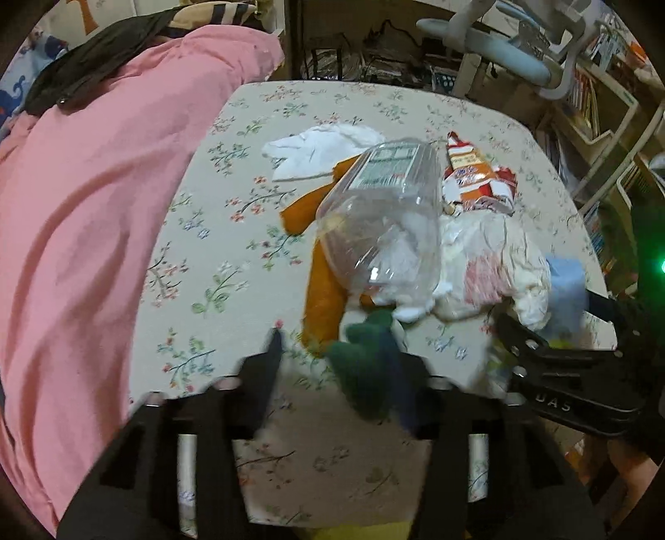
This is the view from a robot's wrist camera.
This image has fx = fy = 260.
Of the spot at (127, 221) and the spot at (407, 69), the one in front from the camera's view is the spot at (127, 221).
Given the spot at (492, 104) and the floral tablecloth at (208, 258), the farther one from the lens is the spot at (492, 104).
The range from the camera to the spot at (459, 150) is 9 inches.
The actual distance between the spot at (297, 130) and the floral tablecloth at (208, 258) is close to 7 inches.
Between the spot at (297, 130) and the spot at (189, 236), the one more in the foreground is the spot at (189, 236).
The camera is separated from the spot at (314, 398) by 6 inches.
